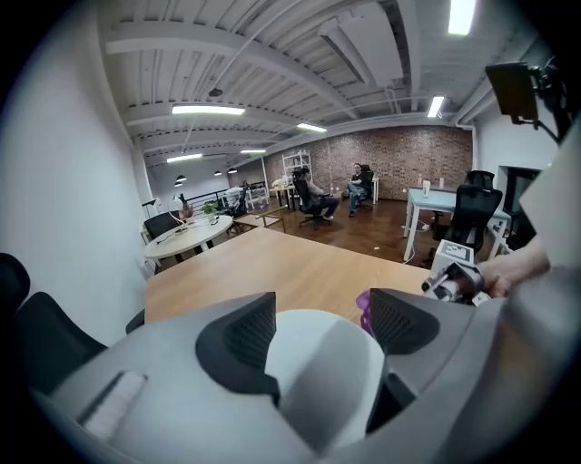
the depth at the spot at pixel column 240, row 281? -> 19.7 in
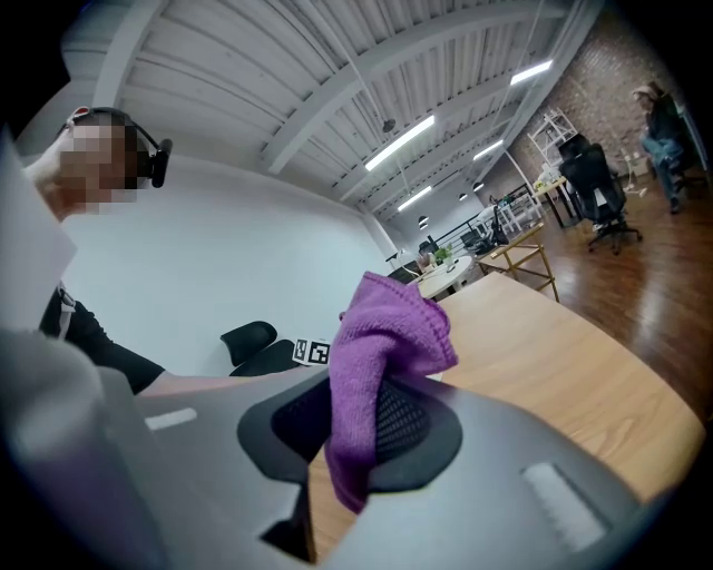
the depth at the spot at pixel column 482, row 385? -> 11.7 in
